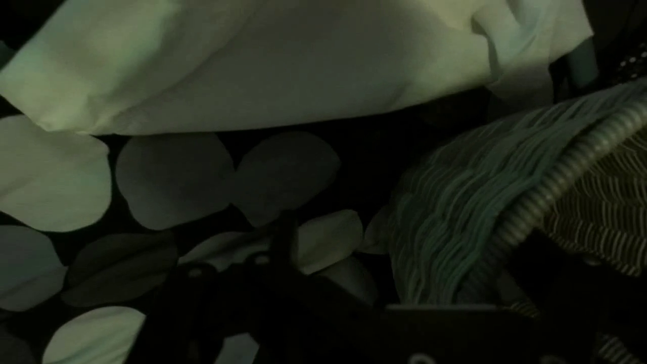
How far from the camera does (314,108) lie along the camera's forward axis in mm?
294

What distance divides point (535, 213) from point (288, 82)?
0.205 m

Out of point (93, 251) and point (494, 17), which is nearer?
point (494, 17)

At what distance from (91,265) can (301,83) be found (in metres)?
0.238

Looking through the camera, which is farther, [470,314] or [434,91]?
[434,91]

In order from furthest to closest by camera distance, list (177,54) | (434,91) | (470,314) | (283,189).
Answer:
1. (283,189)
2. (434,91)
3. (177,54)
4. (470,314)

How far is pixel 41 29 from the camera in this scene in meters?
0.240

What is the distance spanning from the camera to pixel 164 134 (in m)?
0.288

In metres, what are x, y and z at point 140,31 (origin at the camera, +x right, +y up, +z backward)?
(-0.123, 0.102, -0.247)

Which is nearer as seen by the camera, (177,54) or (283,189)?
(177,54)

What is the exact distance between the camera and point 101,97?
258mm

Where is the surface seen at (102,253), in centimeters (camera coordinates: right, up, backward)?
(-19.1, -6.0, -31.7)

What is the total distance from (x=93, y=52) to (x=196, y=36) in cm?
6.7

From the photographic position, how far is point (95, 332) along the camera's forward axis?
33.5 centimetres

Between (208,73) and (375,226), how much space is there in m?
0.220

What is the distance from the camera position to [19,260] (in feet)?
1.035

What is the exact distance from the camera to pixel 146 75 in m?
0.261

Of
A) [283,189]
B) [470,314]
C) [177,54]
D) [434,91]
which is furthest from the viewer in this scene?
[283,189]

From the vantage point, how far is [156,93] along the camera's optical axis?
0.271 meters

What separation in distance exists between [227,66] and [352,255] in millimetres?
224

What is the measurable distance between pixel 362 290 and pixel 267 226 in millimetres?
122

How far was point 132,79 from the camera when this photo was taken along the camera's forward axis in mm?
259

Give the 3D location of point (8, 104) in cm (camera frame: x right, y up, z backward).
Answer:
(-22.7, 5.6, -26.6)
